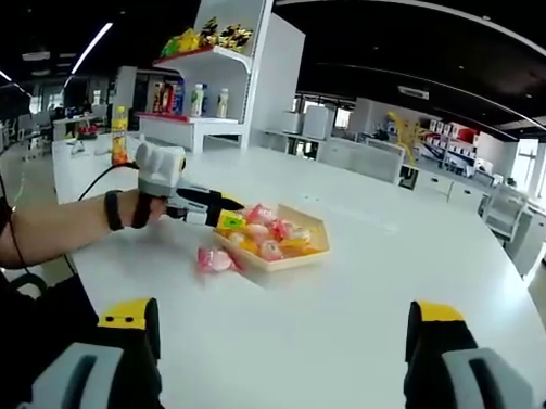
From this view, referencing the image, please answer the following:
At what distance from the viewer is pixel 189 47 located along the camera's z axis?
3.259 feet

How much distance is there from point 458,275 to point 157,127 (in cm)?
147.6

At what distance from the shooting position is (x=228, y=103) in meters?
1.222

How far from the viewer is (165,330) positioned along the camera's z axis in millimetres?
208

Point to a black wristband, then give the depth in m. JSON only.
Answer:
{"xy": [115, 211], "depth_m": 0.296}

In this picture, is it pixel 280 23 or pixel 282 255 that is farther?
pixel 280 23

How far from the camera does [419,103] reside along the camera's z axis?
504.1 cm

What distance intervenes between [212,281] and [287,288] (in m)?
0.106

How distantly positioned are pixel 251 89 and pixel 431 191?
194.3 cm

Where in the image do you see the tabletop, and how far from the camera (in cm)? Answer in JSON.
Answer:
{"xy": [359, 290], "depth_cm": 31.8}

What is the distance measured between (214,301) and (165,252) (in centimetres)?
13.0

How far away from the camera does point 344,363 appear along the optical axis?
197 millimetres

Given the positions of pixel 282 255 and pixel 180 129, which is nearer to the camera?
pixel 282 255

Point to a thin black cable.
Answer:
(97,179)

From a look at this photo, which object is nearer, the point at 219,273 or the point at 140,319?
the point at 140,319

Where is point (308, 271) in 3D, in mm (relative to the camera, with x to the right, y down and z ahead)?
(57, 109, 354)

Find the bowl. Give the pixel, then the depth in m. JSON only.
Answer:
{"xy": [307, 248], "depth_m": 0.363}

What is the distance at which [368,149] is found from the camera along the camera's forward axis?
3.752 ft

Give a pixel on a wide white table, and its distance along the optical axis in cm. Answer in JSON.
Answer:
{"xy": [382, 290], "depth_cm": 31.8}

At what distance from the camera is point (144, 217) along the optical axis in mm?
321

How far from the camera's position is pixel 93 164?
2.263 ft

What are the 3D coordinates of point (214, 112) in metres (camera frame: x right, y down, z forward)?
(-0.353, -0.544, 1.251)
